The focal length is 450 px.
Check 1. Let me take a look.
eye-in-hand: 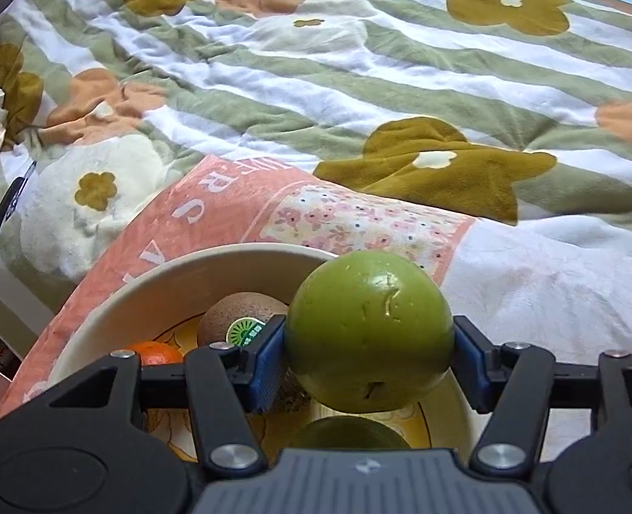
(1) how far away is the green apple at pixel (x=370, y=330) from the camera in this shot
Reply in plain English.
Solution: Roughly 113 millimetres from the viewpoint.
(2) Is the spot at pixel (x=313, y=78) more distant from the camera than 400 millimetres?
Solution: Yes
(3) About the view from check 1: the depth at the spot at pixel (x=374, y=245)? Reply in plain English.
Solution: 251 millimetres or so.
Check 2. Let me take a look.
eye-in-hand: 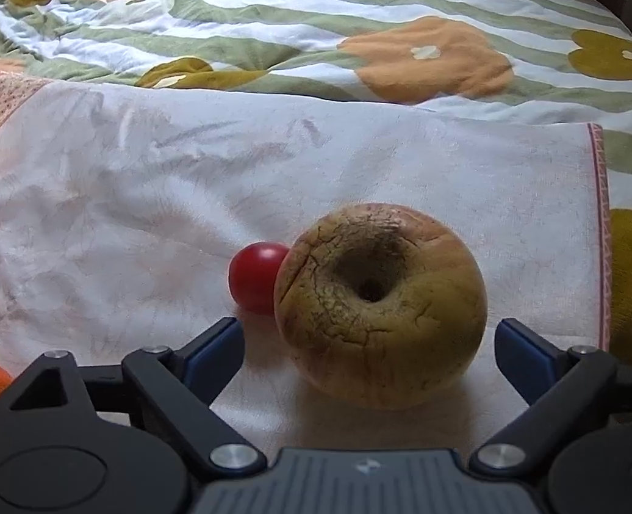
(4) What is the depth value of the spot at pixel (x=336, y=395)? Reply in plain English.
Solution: 144 millimetres, roughly.
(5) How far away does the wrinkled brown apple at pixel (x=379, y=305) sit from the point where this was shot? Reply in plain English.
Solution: 135 millimetres or so.
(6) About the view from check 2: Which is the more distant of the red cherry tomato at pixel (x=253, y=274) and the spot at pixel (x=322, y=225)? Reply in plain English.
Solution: That would be the red cherry tomato at pixel (x=253, y=274).
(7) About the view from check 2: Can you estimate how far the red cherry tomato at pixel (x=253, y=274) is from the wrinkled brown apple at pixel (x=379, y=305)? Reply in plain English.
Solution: Around 69 millimetres, point to point.
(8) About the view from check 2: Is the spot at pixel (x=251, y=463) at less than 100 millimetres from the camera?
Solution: Yes
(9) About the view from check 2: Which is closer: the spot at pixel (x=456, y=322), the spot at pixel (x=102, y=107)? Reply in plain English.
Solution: I'd say the spot at pixel (x=456, y=322).
